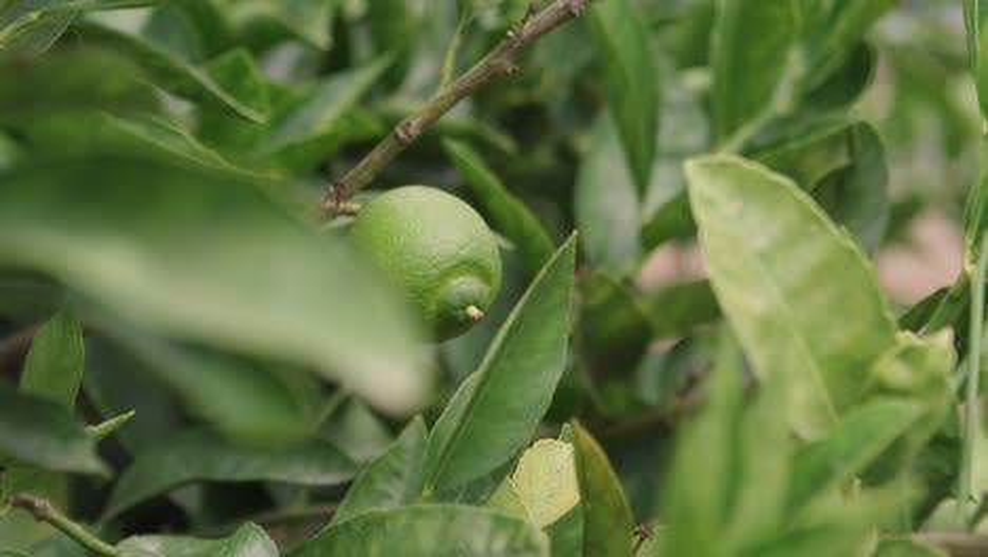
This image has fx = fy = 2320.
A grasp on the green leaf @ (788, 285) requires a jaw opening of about 42 mm.
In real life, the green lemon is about 49 mm long.
